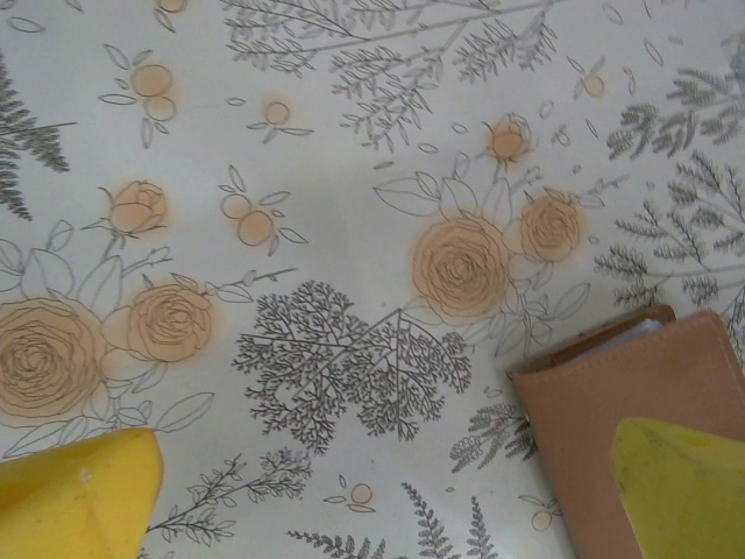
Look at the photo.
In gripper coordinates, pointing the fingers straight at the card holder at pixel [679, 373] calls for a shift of 10.5 cm right and 2.7 cm down.
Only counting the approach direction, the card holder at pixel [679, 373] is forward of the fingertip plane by 5.9 cm.
